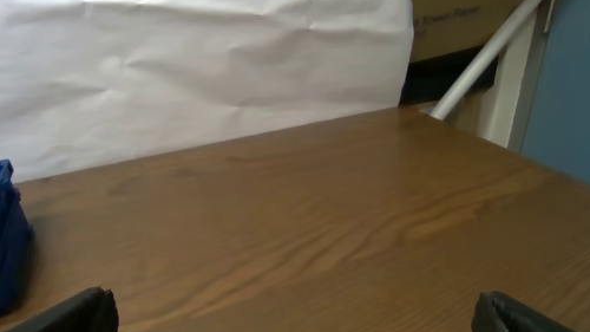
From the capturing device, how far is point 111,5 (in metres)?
0.486

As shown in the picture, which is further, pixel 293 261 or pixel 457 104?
pixel 457 104

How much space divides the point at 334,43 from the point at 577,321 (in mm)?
491

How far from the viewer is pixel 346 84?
0.676 meters

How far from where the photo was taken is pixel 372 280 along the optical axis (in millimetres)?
346

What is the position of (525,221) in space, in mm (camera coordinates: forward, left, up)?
(416, -252, -61)

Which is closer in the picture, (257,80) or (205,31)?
(205,31)

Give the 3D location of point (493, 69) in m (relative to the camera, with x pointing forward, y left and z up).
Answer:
(0.836, -0.432, 0.210)

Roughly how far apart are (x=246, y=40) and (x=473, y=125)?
23.35 inches

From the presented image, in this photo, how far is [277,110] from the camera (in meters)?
0.646

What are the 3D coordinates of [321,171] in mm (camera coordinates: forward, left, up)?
(538, -37, -8)

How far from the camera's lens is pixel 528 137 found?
0.874 metres

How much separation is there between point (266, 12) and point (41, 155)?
37.2 cm

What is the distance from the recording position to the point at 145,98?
0.552 meters

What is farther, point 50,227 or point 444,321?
point 50,227

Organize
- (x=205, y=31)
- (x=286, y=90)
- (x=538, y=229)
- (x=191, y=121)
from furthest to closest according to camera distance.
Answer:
(x=286, y=90), (x=191, y=121), (x=205, y=31), (x=538, y=229)

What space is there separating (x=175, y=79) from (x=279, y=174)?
0.202 m

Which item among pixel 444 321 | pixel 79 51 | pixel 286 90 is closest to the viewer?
pixel 444 321

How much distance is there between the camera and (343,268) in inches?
14.26

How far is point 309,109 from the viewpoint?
0.670m

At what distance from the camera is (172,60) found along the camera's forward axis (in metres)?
0.543

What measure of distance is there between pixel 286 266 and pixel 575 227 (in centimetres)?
31.0

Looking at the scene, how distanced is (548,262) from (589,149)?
53.9 centimetres
